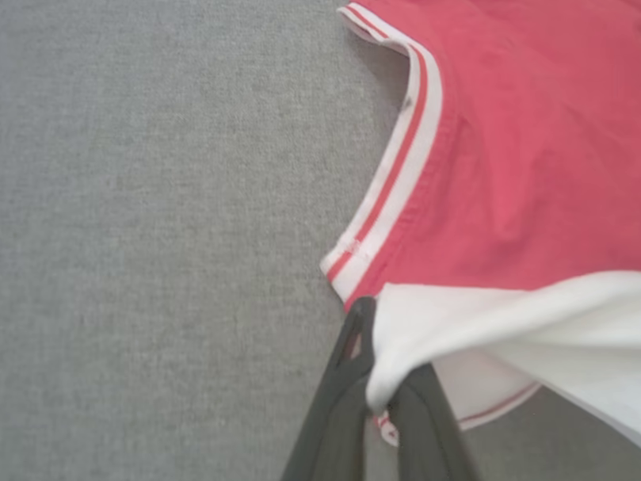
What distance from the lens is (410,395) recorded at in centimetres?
7.1

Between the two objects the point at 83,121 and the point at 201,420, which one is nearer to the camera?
the point at 201,420

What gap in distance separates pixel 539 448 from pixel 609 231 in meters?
0.097

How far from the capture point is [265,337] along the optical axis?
0.477ft

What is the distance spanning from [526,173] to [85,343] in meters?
0.184

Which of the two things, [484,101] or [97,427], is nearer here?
[97,427]

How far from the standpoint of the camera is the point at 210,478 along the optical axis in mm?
130

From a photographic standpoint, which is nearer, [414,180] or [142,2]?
[414,180]

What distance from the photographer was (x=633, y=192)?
0.540 feet

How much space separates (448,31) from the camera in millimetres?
189

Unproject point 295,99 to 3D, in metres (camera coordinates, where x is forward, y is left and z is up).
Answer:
(0.187, 0.011, 0.065)

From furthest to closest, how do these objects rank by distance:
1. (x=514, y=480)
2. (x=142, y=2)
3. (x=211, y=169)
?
(x=142, y=2) > (x=211, y=169) > (x=514, y=480)

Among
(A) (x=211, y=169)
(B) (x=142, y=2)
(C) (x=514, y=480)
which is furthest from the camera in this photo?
(B) (x=142, y=2)

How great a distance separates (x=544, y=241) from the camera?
0.504 feet

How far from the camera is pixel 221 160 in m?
0.174

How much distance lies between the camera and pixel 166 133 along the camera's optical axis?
17.9 centimetres

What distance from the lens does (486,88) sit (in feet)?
0.572

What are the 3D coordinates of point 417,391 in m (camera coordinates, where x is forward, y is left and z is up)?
(0.071, -0.019, -0.029)

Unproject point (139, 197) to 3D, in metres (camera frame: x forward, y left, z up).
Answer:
(0.167, 0.071, 0.017)

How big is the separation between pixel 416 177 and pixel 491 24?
0.109 meters

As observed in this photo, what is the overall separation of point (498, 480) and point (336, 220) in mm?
119

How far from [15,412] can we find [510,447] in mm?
176

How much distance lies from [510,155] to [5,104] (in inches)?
8.72
